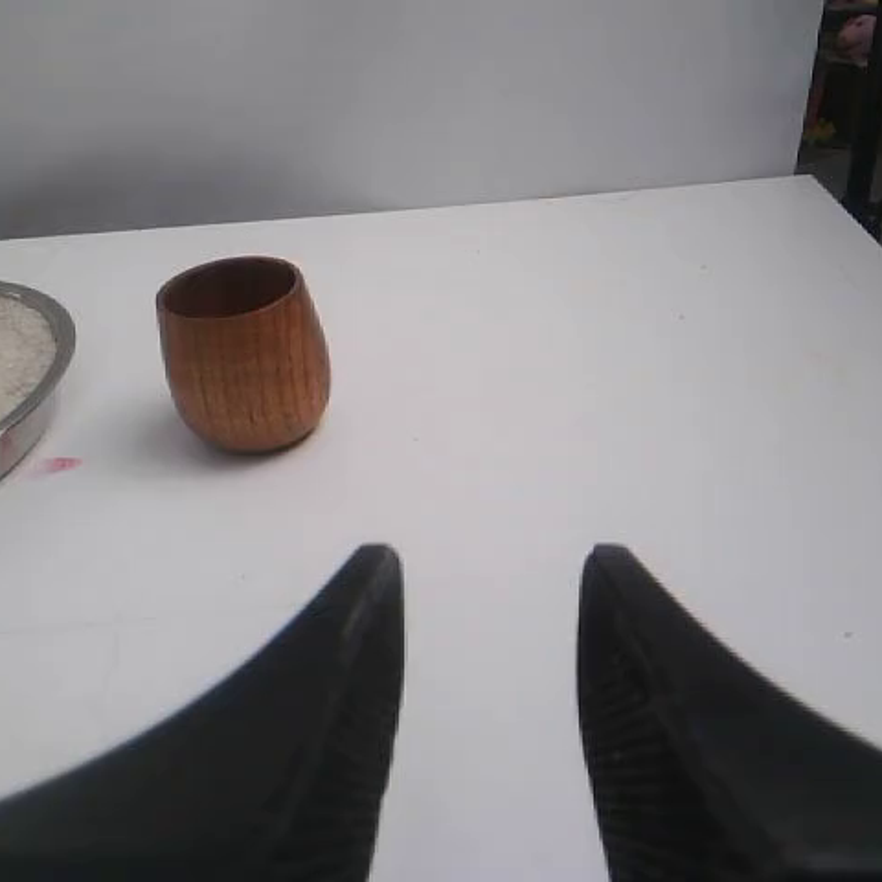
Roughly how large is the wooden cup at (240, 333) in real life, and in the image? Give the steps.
Actual size ≈ 9.5 cm
Opposite edges: (226, 260), (264, 451)
Apparent size = √((264 − 226)² + (451 − 260)²) = 195 px
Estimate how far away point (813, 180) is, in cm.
68.9
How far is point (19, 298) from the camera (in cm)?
51.0
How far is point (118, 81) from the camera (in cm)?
66.8
